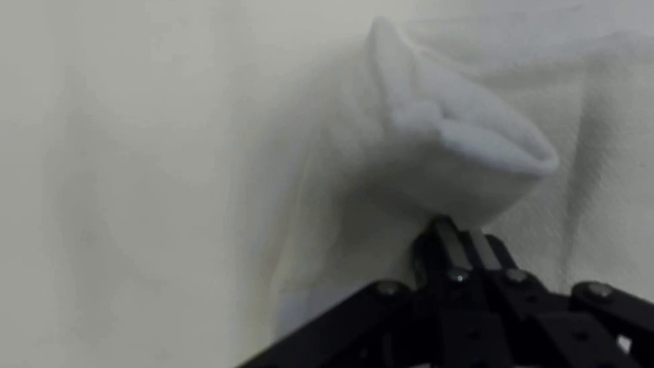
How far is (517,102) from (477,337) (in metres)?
0.10

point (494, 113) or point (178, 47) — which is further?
point (178, 47)

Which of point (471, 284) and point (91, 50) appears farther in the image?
point (91, 50)

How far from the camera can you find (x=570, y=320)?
0.10m

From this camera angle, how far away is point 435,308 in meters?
0.12

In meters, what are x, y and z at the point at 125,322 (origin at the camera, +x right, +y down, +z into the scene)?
(-0.085, 0.059, 0.213)

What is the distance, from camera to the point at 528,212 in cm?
16.7

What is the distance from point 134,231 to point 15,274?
0.06 meters

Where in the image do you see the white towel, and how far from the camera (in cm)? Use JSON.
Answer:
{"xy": [457, 172], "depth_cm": 15.5}

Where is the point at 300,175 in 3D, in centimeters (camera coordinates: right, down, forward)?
(-1.0, -0.3, 18.7)

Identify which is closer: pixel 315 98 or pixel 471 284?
pixel 471 284

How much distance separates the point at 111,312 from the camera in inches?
8.40

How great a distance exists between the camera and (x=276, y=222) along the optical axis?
0.19 m

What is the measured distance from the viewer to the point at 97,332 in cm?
21.7

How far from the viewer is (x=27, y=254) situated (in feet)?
0.70

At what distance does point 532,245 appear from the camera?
0.554ft

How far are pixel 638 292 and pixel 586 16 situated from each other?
0.10 m

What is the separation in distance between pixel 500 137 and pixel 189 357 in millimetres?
156
